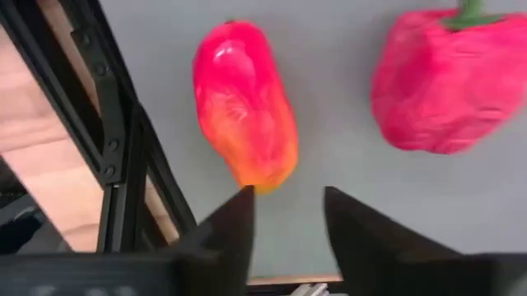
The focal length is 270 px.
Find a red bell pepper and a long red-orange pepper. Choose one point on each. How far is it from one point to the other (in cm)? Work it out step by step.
Red bell pepper: at (445, 82), depth ≈ 11.8 cm
Long red-orange pepper: at (244, 108), depth ≈ 14.4 cm
Gap in the image plane ≈ 9.1 cm
Depth gap = 14.4 - 11.8 = 2.6 cm
Straight-line distance = √(gap in the image plane² + depth gap²) = √(9.1² + 2.6²) = 9.5 cm
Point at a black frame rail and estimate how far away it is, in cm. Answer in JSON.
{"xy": [124, 156], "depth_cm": 18.5}
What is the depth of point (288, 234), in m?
0.254
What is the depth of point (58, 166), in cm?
26.6
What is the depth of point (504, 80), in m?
0.115
